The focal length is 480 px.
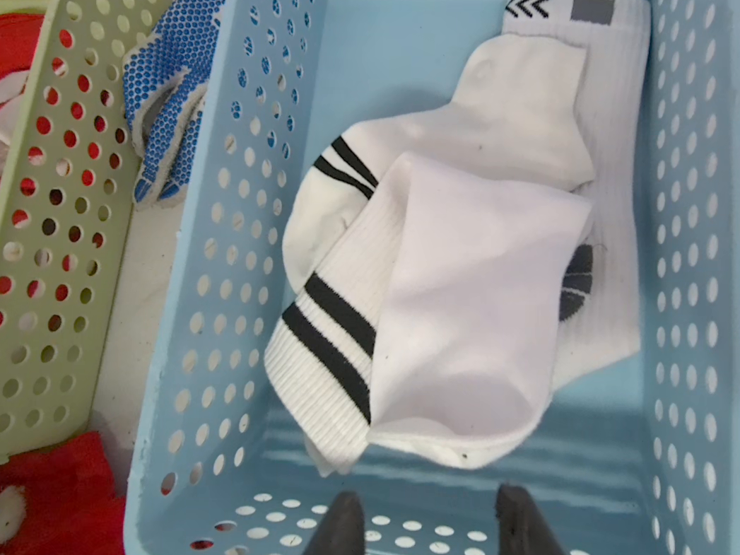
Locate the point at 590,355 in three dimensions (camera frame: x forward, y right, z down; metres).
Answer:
(0.191, 0.092, 0.030)

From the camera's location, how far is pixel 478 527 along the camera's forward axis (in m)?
0.222

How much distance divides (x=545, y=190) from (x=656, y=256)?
0.063 m

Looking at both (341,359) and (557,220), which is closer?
(557,220)

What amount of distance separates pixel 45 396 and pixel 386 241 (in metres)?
0.194

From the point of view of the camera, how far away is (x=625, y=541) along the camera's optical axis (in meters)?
0.208

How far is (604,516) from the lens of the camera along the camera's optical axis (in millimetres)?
219

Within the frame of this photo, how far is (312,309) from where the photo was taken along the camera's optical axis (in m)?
0.231

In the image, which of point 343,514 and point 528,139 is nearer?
point 343,514

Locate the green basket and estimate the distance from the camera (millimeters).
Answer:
(66,49), 256 millimeters

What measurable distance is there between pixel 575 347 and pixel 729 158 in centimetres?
8.7

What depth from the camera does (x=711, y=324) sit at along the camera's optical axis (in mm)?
159

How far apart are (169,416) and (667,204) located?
23.1 centimetres

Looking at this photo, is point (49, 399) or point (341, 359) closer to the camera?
point (341, 359)

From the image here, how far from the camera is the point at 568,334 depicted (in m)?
0.195

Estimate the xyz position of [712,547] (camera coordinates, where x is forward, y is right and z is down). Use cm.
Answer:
(14.9, 11.2, 8.2)

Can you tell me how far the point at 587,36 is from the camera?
0.234 m

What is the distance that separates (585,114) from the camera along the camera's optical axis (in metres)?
0.236
